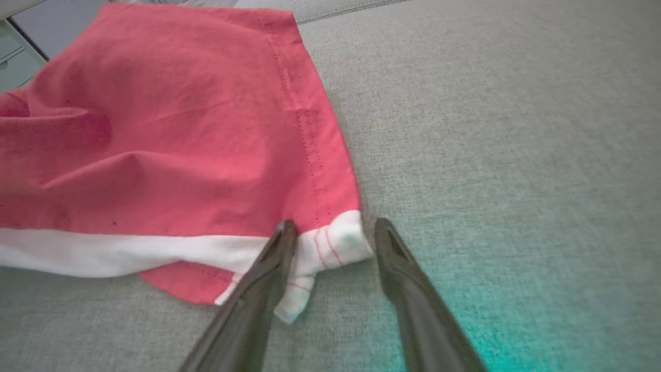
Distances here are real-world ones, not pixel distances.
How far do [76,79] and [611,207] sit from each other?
0.241 m

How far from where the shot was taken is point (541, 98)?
132 millimetres

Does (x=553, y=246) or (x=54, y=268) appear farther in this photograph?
(x=54, y=268)

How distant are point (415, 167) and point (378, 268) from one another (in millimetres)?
52

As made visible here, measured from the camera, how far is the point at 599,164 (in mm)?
105

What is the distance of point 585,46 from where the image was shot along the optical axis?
0.156 meters

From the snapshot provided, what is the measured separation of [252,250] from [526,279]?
104mm

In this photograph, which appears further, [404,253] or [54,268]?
[54,268]

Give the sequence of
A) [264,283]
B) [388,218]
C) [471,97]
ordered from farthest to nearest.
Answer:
1. [471,97]
2. [388,218]
3. [264,283]

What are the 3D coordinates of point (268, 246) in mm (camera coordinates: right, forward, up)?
(-23, 94, -14)

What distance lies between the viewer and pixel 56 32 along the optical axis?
63.44 inches

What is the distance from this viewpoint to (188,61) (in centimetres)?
11.9

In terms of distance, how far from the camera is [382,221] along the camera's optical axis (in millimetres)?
102

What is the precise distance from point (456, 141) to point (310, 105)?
2.96 inches

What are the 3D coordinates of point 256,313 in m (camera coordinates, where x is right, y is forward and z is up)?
(-0.022, 0.074, -0.031)

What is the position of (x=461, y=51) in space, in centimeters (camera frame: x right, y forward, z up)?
(8.9, 17.0, 10.6)

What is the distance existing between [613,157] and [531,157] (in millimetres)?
34

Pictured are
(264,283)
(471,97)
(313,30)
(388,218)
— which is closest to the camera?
(264,283)

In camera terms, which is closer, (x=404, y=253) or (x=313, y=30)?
(x=404, y=253)

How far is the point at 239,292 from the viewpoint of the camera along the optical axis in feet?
0.253

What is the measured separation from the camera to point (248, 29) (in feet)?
0.446

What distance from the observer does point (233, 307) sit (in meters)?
0.074

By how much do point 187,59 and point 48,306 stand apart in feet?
0.461
